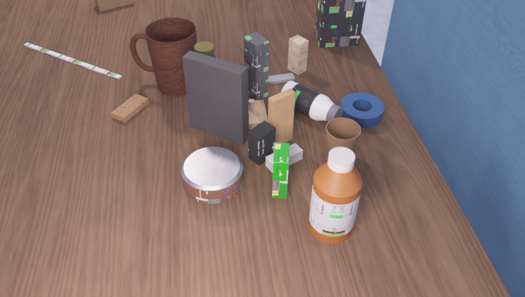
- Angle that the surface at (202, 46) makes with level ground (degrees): 0
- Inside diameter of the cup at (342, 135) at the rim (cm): 4.7
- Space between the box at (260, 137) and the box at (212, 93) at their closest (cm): 2.7
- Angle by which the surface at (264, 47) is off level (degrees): 90
